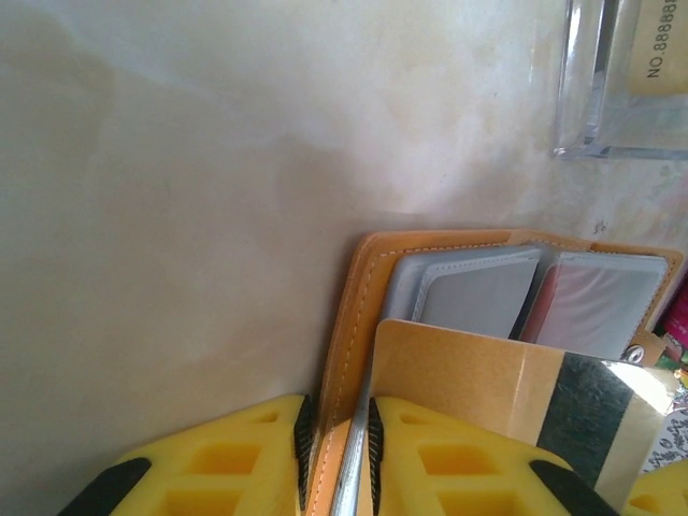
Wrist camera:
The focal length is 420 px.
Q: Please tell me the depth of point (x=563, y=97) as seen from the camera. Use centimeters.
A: 12 cm
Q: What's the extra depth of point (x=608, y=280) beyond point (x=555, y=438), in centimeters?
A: 5 cm
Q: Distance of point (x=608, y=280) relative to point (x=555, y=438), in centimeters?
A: 7 cm
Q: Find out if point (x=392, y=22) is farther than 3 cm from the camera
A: yes
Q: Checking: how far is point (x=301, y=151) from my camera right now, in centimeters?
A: 7 cm
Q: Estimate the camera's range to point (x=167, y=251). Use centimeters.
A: 6 cm
